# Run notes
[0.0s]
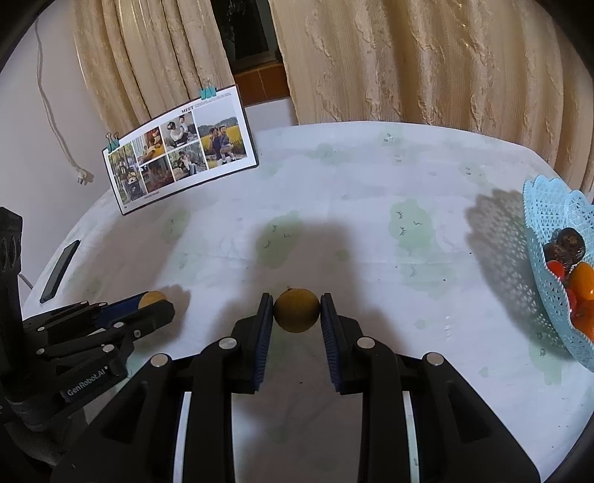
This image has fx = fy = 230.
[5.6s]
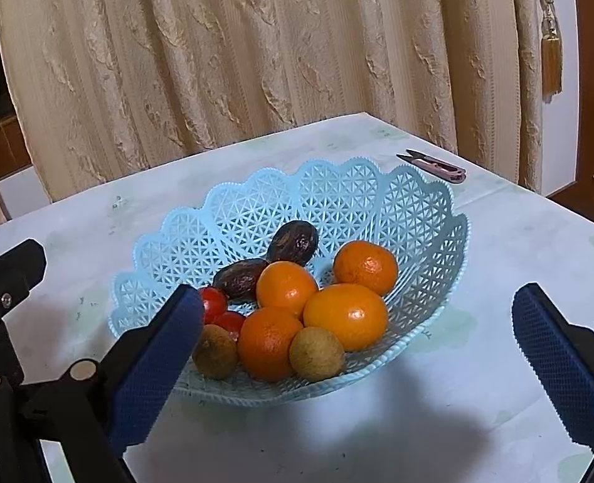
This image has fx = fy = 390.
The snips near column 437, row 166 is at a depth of 14.6 inches.
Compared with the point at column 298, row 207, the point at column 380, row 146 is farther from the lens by 5.7 inches.
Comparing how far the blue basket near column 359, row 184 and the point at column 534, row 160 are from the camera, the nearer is the blue basket near column 359, row 184.
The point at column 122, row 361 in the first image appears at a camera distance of 3.3 inches.
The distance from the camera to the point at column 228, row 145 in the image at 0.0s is 13.1 inches.
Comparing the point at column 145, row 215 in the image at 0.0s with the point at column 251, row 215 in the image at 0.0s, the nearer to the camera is the point at column 251, row 215 in the image at 0.0s.
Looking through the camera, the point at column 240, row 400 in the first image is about 4.6 inches away.
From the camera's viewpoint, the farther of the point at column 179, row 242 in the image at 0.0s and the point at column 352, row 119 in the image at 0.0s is the point at column 352, row 119 in the image at 0.0s.
